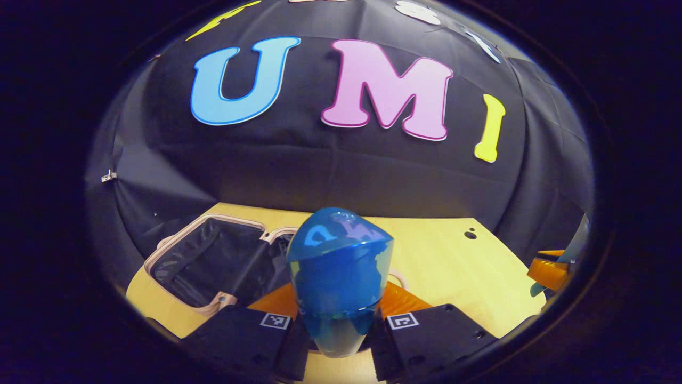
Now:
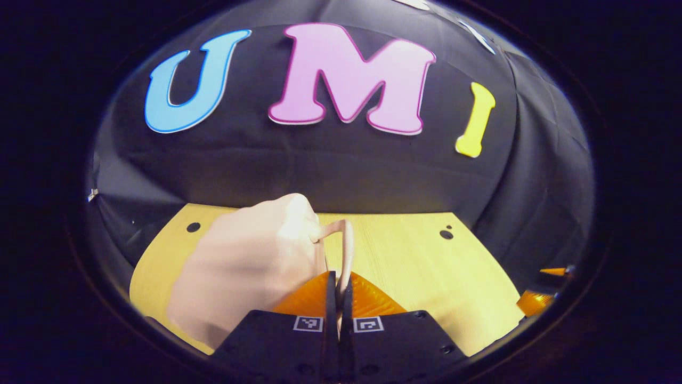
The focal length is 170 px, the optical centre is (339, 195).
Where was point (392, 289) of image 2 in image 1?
[412, 288]
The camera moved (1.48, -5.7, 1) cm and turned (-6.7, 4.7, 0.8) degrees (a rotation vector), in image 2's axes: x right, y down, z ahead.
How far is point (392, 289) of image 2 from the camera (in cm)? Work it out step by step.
Same point in image 1: (412, 288)
Lens distortion: too large to triangulate
Depth by eye: about 33.3 cm
